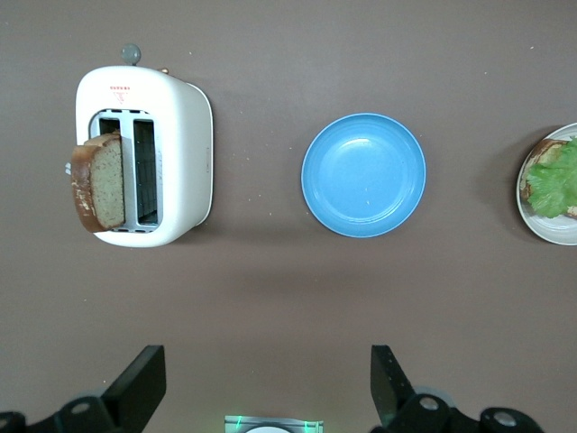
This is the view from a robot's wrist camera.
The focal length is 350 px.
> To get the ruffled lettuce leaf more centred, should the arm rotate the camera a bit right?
yes
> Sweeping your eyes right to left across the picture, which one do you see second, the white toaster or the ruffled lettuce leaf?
the white toaster
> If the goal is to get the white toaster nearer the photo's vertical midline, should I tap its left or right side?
left
